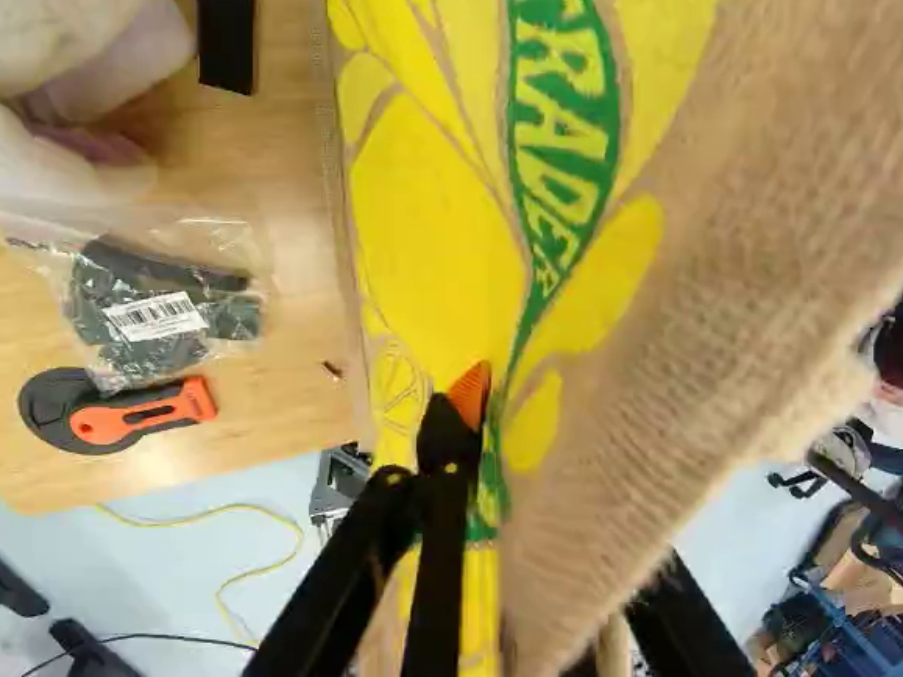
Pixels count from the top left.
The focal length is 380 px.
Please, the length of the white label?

around 54 mm

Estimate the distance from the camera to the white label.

The depth is 267 mm.

